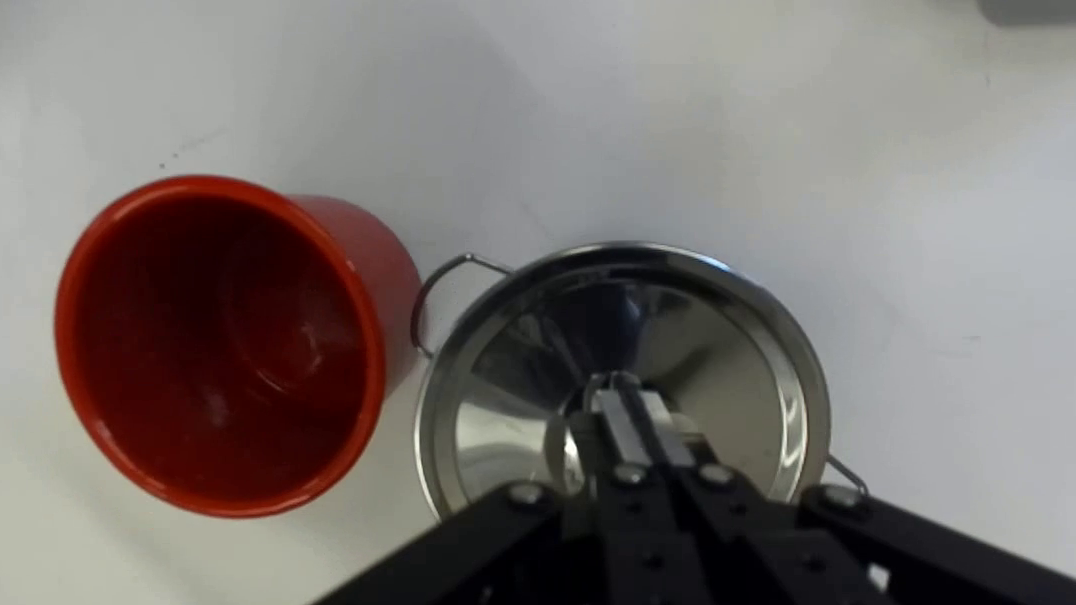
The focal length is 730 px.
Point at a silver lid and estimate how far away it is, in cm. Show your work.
Position in the image: (706, 346)
Endpoints: (420, 386), (820, 365)
Size in the image = sqrt((820 - 420)^2 + (386 - 365)^2) = 401 px
Actual size: about 9.6 cm
Distance from the camera = focal length * actual size / size in the image = 730 * 9.6 / 401 = 17.5 cm
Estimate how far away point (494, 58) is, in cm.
23.9
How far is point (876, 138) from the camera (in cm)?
22.7
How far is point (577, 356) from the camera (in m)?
0.180
